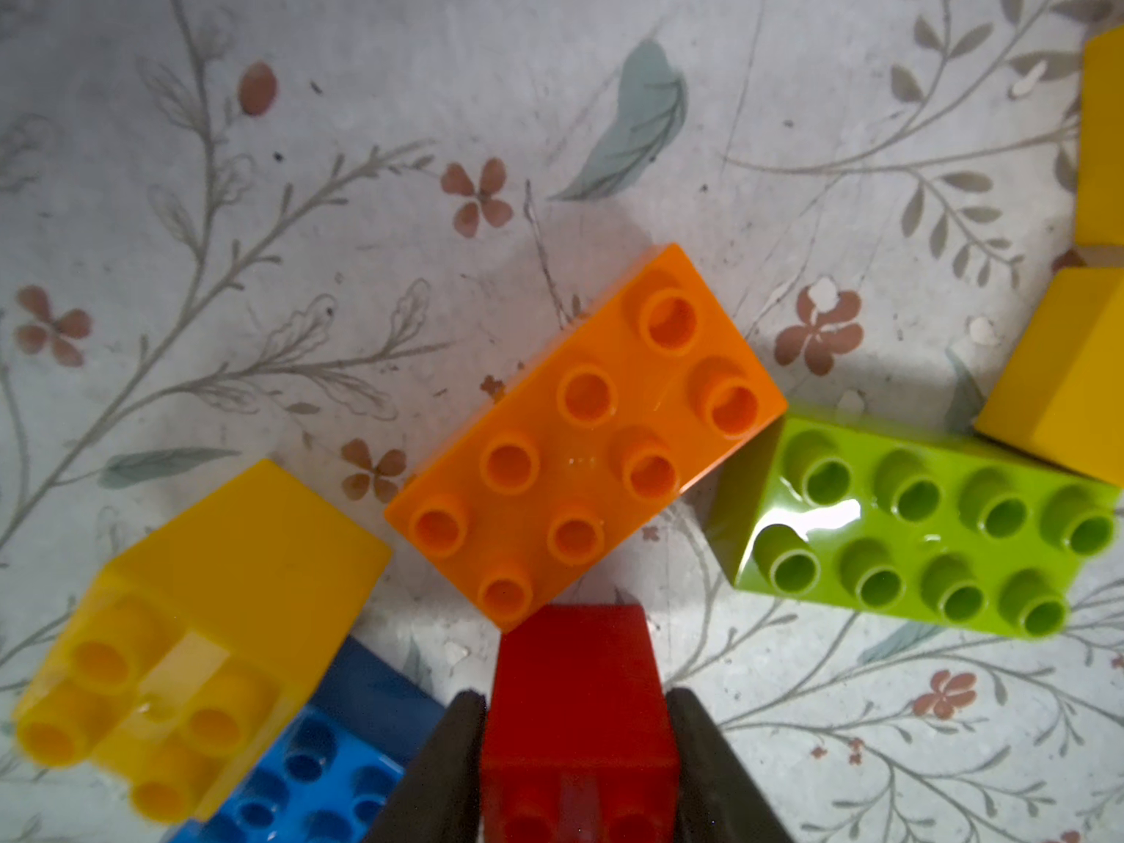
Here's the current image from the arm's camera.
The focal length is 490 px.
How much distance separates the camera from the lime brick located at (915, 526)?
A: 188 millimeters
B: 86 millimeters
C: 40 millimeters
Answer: B
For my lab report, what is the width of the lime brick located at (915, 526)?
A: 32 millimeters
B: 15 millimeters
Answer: A
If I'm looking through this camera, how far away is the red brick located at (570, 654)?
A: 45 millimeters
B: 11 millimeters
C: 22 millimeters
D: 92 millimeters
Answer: D
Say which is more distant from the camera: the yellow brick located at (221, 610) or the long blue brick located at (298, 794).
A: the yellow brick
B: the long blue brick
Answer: B
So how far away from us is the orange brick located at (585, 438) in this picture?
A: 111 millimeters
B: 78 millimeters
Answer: B
